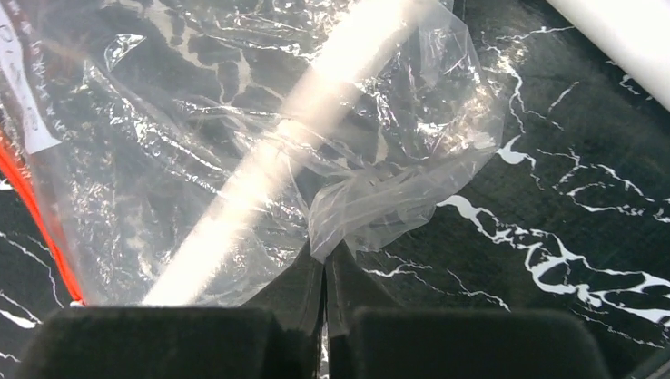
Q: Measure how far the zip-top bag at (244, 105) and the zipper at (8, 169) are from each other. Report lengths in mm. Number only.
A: 153
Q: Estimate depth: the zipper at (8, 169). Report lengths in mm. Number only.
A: 225
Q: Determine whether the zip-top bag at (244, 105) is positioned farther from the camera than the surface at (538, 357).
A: yes
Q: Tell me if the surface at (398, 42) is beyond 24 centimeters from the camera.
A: no
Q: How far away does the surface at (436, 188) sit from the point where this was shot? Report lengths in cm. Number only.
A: 19.5
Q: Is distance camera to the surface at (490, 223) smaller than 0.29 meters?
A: yes
